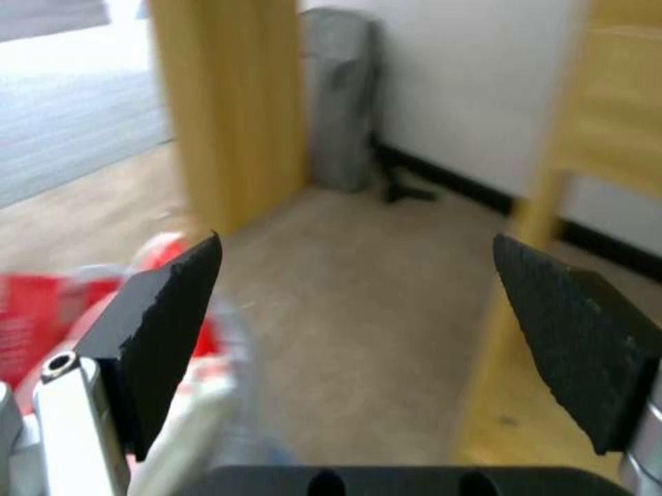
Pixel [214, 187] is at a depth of 82.1 centimetres.
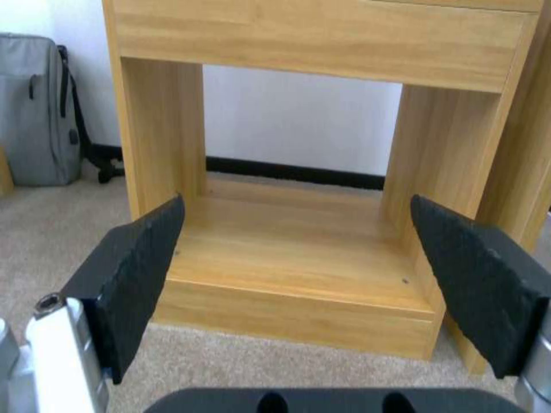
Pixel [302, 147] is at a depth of 110.0 centimetres.
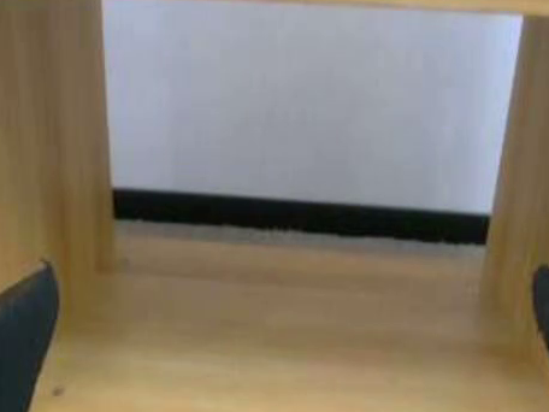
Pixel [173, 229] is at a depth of 111.8 centimetres.
